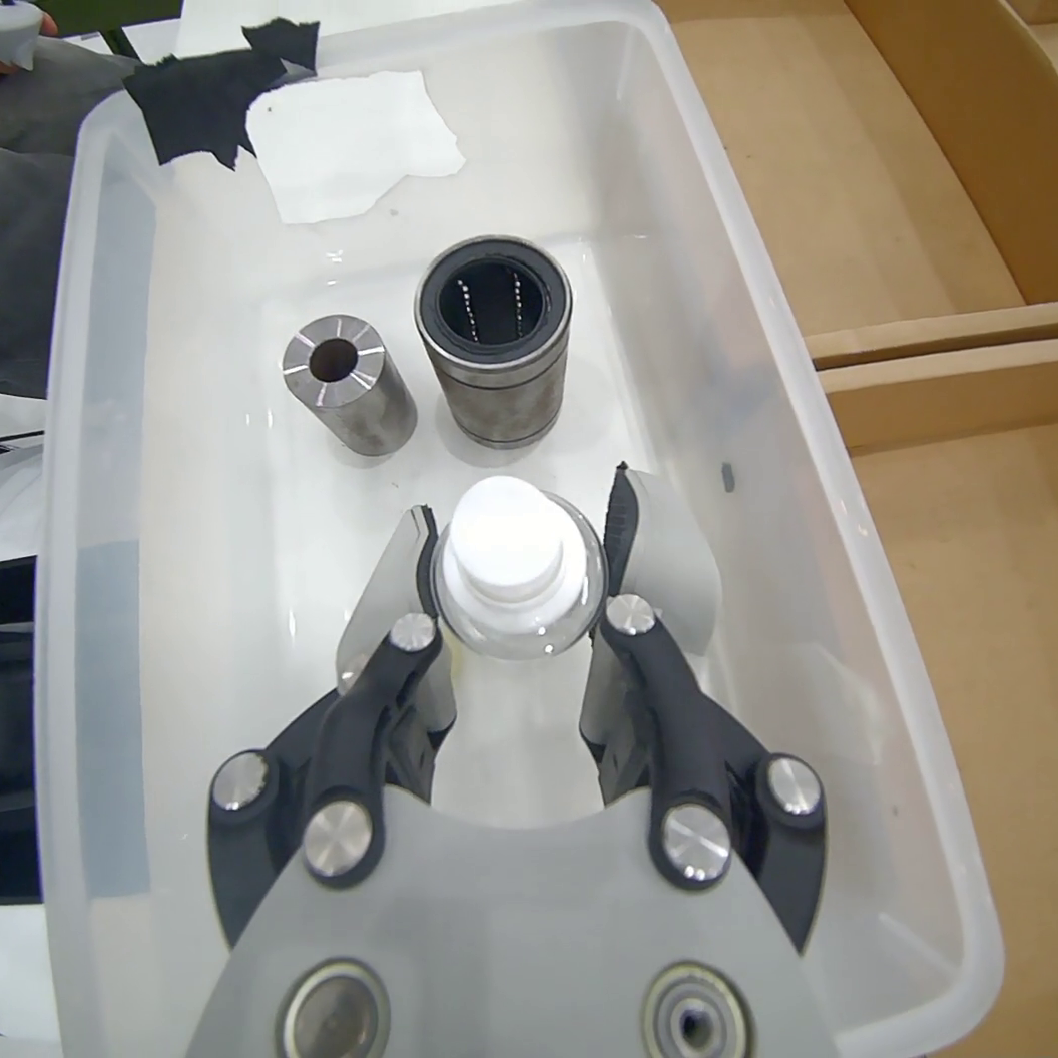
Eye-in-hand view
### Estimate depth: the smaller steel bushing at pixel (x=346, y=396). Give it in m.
0.169 meters.

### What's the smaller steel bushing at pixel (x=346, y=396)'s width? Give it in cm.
3.5 centimeters.

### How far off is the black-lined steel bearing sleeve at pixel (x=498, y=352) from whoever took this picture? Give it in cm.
14.9 centimeters.

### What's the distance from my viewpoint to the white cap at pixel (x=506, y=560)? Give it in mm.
90 millimeters.

